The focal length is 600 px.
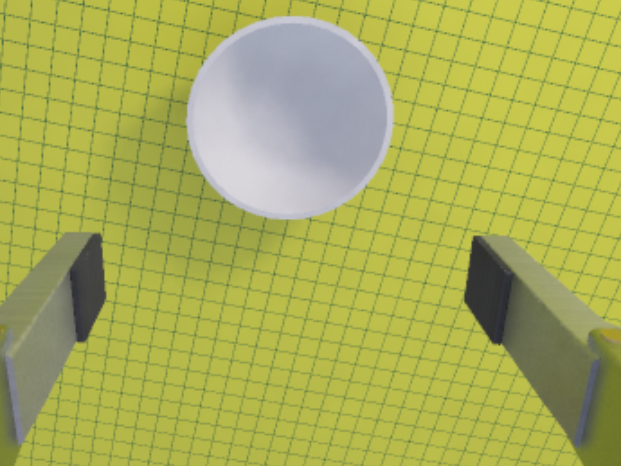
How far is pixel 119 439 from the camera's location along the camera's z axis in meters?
0.369

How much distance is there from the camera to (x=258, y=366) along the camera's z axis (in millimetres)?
357

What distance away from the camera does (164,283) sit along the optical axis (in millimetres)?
330

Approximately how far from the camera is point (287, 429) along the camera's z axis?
377mm

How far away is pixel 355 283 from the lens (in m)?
0.341

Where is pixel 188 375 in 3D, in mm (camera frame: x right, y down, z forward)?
(-74, 84, 355)

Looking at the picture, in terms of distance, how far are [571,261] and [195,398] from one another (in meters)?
0.231

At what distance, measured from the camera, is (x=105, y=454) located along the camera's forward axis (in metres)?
0.373

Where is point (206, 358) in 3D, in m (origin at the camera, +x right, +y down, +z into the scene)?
(-0.062, 0.074, 0.352)

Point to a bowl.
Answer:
(290,117)

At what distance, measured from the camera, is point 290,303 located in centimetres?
34.2

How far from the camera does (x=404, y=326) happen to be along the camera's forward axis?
35.5 centimetres
